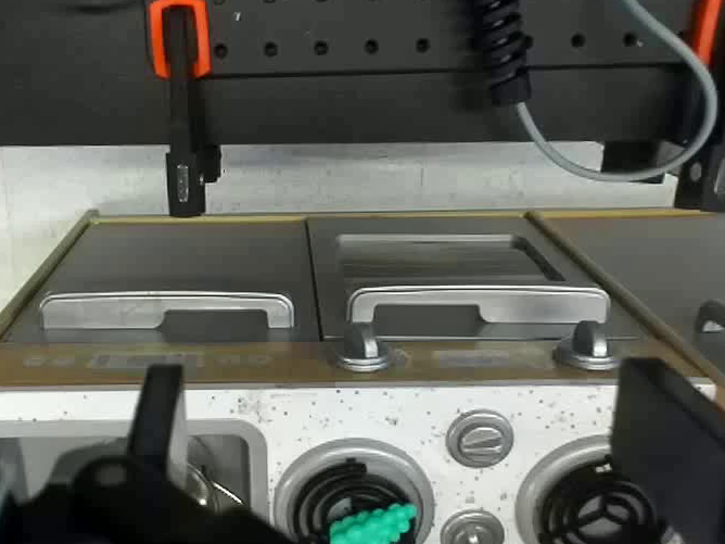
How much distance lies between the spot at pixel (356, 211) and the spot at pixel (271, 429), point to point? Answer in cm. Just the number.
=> 56.6
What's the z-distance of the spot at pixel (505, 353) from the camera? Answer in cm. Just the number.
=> 68.6
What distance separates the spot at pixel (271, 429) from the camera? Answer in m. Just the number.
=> 0.650
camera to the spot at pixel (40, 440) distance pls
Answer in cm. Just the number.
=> 63.5
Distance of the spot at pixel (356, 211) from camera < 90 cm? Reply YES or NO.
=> NO
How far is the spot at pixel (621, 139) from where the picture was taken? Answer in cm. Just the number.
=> 43.2
